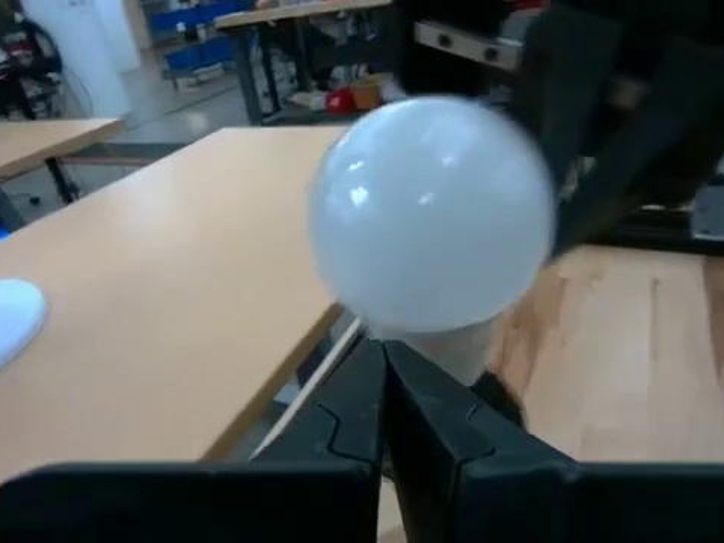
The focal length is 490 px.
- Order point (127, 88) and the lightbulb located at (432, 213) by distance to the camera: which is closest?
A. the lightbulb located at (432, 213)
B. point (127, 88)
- A. the lightbulb located at (432, 213)
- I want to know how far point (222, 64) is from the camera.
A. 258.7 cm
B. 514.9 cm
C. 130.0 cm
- B. 514.9 cm
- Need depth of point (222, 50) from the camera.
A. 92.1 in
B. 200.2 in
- B. 200.2 in
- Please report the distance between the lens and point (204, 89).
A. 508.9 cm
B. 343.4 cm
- A. 508.9 cm
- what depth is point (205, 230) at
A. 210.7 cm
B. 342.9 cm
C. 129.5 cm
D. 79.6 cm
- D. 79.6 cm
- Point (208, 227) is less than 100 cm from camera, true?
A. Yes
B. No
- A. Yes
